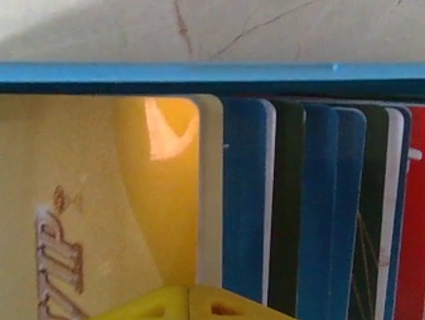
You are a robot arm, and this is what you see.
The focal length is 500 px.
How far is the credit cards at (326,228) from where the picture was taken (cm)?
10.5 cm.
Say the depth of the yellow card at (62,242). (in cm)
9.7 cm.
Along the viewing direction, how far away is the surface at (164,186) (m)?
0.094 m.
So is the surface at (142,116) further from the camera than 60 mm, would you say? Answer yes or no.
Yes.
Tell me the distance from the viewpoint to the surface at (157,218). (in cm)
9.5 cm.
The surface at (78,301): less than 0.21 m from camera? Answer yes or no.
Yes.
